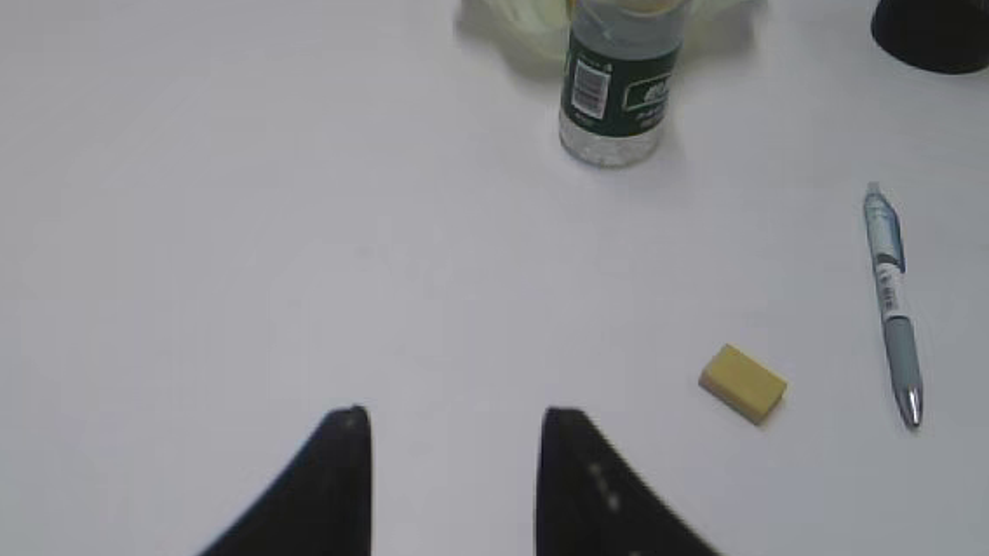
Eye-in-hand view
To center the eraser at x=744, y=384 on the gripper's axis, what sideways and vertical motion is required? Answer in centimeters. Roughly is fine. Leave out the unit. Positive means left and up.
[-13, -12]
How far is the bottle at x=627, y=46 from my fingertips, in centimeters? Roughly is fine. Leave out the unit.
35
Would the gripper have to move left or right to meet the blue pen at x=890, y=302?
right
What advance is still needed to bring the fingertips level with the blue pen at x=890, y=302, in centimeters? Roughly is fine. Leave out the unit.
28
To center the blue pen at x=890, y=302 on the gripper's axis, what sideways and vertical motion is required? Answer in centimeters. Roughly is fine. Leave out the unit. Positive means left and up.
[-21, -10]
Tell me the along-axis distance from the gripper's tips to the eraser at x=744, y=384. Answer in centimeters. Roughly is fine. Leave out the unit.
24
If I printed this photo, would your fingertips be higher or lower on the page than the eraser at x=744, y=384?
lower
